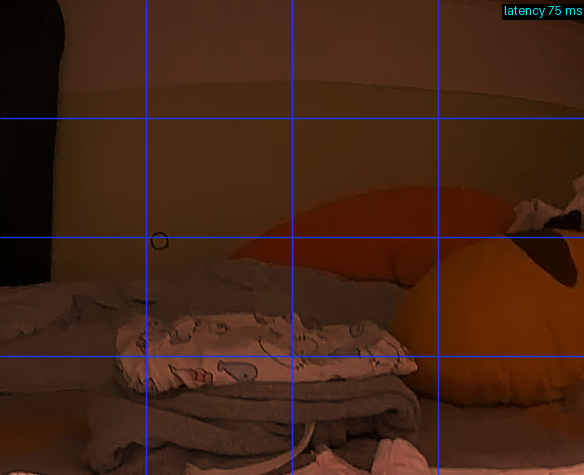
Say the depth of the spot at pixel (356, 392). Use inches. 18.1 in
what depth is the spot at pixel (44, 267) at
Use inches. 41.8 in
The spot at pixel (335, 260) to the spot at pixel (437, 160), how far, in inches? 16.9 in
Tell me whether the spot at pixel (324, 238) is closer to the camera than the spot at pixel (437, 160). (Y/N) Y
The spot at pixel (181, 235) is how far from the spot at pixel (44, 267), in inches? 11.8 in
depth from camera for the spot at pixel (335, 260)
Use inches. 39.2 in
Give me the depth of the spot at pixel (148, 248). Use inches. 44.0 in
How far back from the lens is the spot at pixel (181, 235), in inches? 44.4 in
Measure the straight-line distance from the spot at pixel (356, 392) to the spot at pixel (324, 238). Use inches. 23.0 in
